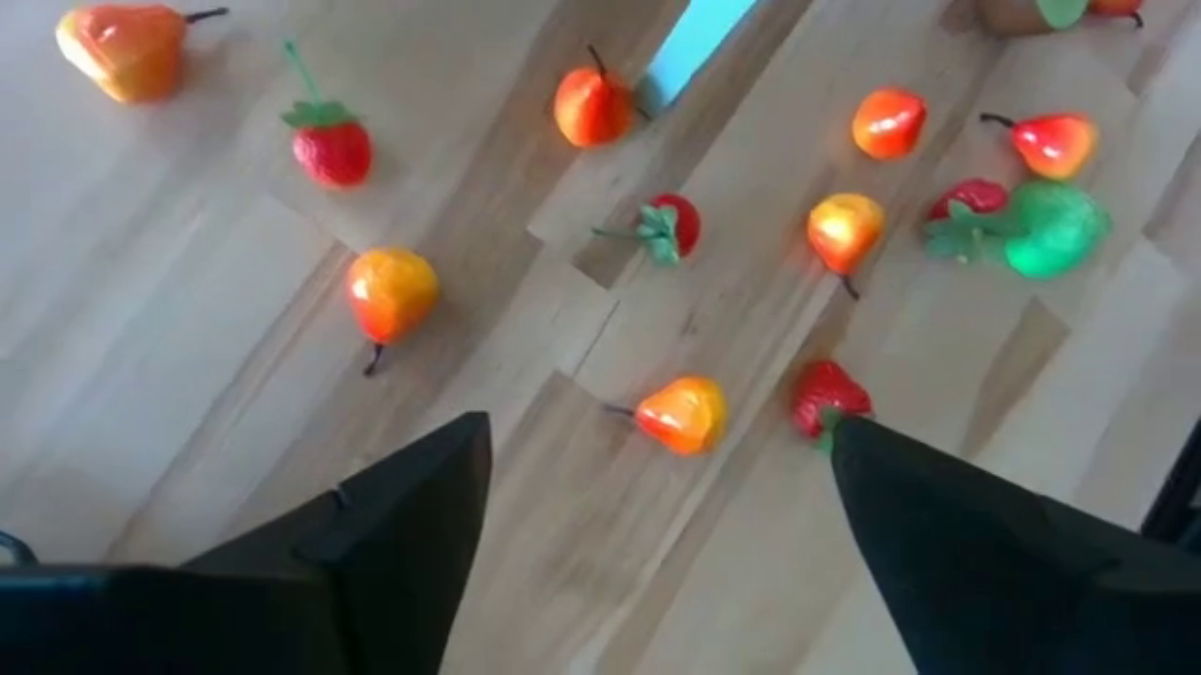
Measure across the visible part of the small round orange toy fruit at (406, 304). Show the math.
True size ≈ 2.9 cm
Edge pixels: (356, 315), (437, 298)
Apparent size = sqrt((437 - 356)^2 + (315 - 298)^2) = 83 px
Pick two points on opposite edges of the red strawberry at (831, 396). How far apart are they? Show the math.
True size ≈ 3.1 cm
Edge pixels: (800, 428), (849, 379)
Apparent size = sqrt((849 - 800)^2 + (428 - 379)^2) = 69 px
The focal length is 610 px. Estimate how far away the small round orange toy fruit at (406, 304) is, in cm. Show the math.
Distance = focal length * true size / apparent size = 610 * 2.9 / 83 = 21.3 cm
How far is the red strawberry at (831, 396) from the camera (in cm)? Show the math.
Distance = focal length * true size / apparent size = 610 * 3.1 / 69 = 27.4 cm
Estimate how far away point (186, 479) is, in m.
0.22
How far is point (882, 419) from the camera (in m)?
0.29
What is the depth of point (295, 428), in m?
0.23
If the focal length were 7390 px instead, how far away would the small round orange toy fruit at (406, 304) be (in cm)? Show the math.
Distance = focal length * true size / apparent size = 7390 * 2.9 / 83 = 258.2 cm
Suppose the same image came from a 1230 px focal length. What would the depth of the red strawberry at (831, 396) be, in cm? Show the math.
Distance = focal length * true size / apparent size = 1230 * 3.1 / 69 = 55.3 cm
